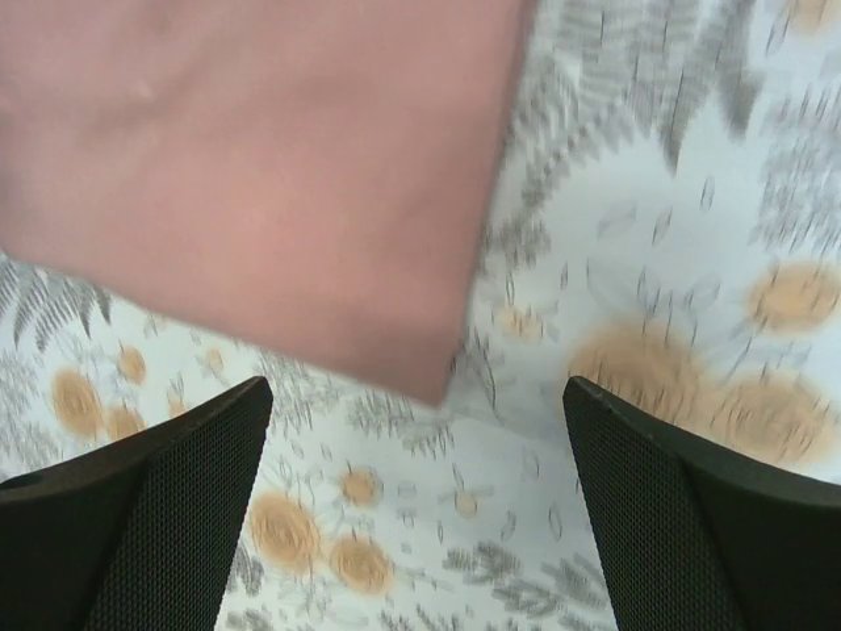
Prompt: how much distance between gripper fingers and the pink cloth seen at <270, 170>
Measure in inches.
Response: 4.7 in.

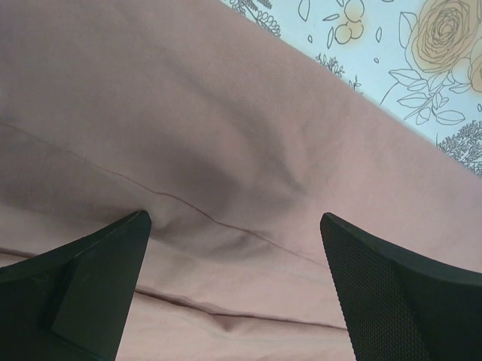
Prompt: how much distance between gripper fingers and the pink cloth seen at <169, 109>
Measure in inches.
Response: 2.4 in.

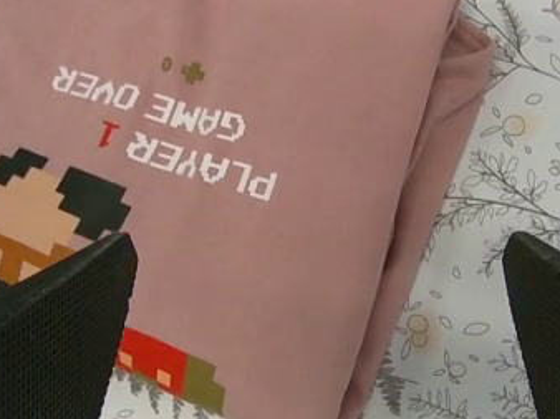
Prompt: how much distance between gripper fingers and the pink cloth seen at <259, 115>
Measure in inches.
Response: 5.9 in.

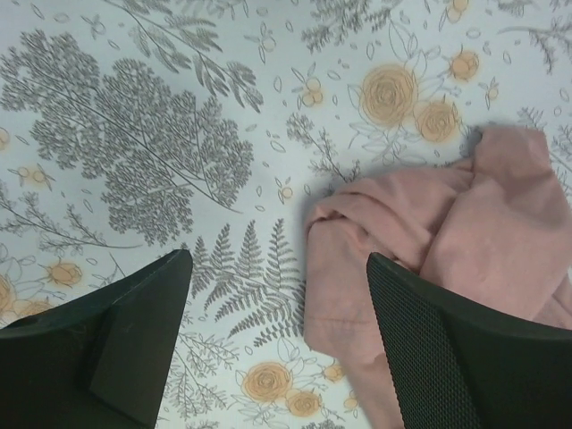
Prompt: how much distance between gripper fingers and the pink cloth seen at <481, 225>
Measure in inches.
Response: 5.3 in.

